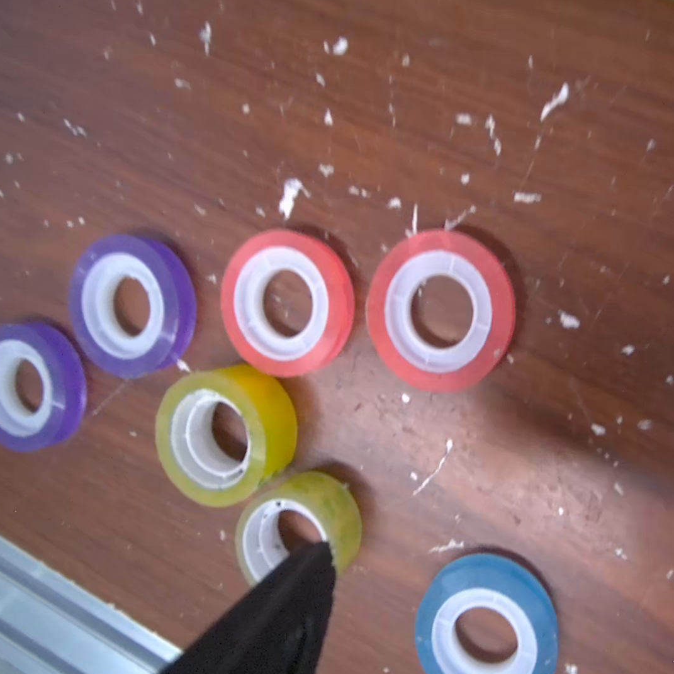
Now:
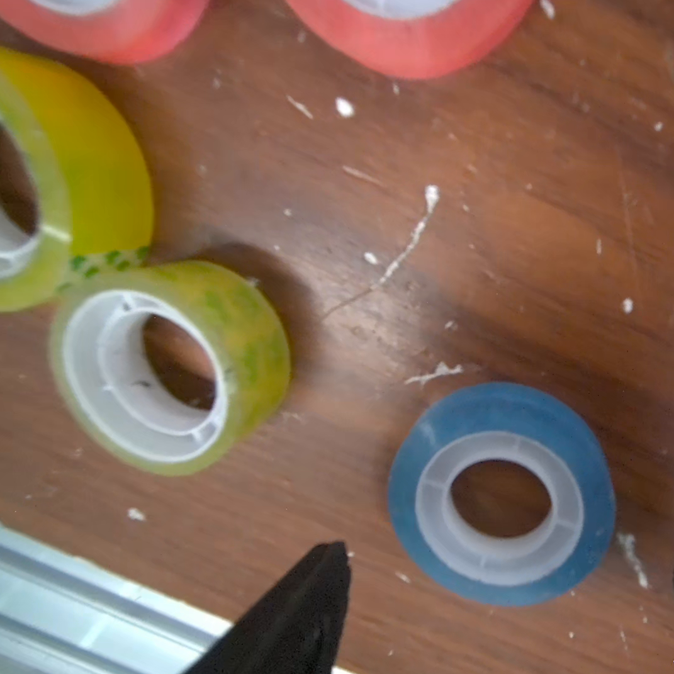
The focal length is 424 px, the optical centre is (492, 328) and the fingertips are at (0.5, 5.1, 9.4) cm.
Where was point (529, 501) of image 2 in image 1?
[504, 638]
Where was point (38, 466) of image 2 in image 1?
[195, 595]
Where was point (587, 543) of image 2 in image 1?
[540, 670]
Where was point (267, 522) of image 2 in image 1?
[334, 642]
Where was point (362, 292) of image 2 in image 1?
[407, 495]
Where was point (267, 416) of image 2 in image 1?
[344, 568]
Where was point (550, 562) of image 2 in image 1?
out of view
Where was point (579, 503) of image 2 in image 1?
[534, 640]
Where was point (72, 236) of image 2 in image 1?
[265, 464]
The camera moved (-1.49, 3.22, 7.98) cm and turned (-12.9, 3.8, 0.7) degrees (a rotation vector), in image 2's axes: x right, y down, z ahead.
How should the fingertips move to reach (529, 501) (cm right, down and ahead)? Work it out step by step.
Same point in image 1: (504, 638)
Lens distortion: small
With the camera's turn undone = (504, 638) rotated by (12.9, -3.8, -0.7) degrees = (479, 510)
Shift in x = 479 − 529 = -50 px
Pixels from centre = 479 − 492 = -13 px
Depth = (focal length × move right − pixels from centre × move ahead) ÷ shift = (424 × (-1.49) − (-13) × 7.98) ÷ (-50) = (-631.76 − (-103.74)) ÷ (-50) = -528.02 ÷ (-50) = 10.6 cm
Right of the camera ≈ 0.9 cm
Down from the camera ≈ 4.0 cm
From the fingertips = (right, down, depth) − fingertips = (0.9, 4.0, 10.6) − (0.5, 5.1, 9.4) = (0.4, -1.1, 1.2) cm
Would closing now pinch that exact spot? no
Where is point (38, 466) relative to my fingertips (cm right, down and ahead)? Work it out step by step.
Same point in image 1: (195, 595)
Lens distortion: small
With the camera's turn undone = (195, 595) rotated by (12.9, -3.8, -0.7) degrees = (189, 489)
Shift in x = 189 − 38 = 151 px
Pixels from centre = 189 − 492 = -303 px
Depth = (focal length × move right − pixels from centre × move ahead) ÷ shift = (424 × (-1.49) − (-303) × 7.98) ÷ 151 = (-631.76 − (-2417.94)) ÷ 151 = 1786.18 ÷ 151 = 11.8 cm
Right of the camera ≈ -12.7 cm
Down from the camera ≈ 3.6 cm
From the fingertips = (right, down, depth) − fingertips = (-12.7, 3.6, 11.8) − (0.5, 5.1, 9.4) = (-13.2, -1.5, 2.4) cm
Would closing now pinch that exact spot? no
